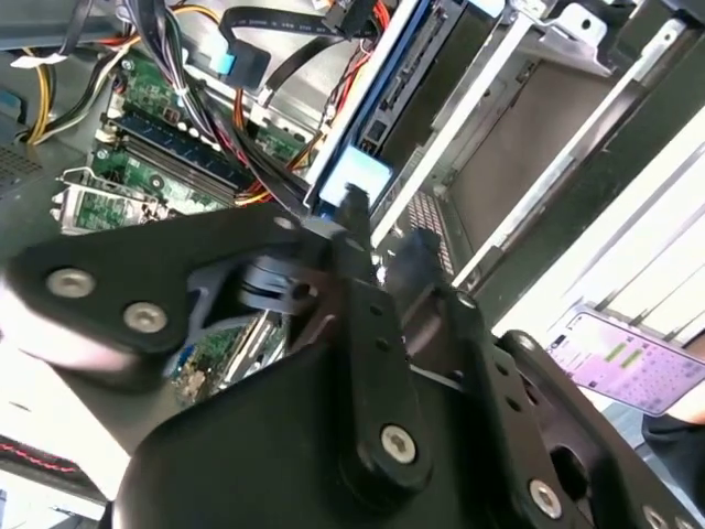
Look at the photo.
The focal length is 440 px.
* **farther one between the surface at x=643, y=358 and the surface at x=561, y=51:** surface at x=643, y=358
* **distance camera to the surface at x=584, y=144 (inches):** 6
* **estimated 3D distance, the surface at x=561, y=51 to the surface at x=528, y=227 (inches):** 3
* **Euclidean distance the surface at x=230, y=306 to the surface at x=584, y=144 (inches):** 5
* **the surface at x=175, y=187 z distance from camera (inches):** 13
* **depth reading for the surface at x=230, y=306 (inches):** 4
